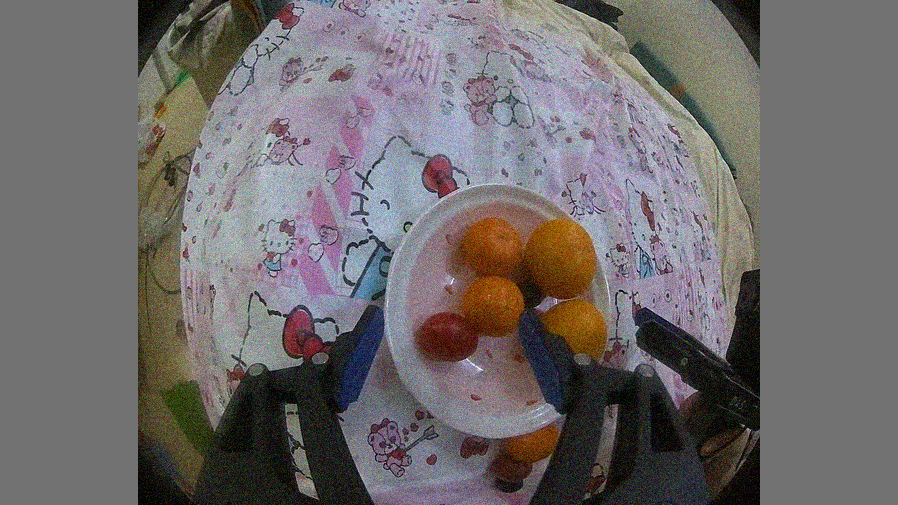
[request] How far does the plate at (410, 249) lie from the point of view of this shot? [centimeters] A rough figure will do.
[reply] 15 cm
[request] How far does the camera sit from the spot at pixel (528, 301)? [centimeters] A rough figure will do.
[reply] 18 cm
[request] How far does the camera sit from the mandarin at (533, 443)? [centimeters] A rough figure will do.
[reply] 13 cm
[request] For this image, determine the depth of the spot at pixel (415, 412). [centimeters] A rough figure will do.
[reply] 14 cm
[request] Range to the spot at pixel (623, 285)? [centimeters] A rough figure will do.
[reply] 20 cm
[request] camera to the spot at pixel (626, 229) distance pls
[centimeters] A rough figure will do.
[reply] 23 cm
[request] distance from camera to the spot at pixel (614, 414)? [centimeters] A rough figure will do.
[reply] 16 cm
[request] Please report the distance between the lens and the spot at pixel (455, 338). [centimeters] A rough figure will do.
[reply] 14 cm
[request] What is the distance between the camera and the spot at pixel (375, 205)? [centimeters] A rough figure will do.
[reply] 17 cm
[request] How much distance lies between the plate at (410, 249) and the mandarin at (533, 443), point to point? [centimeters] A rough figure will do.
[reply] 17 cm
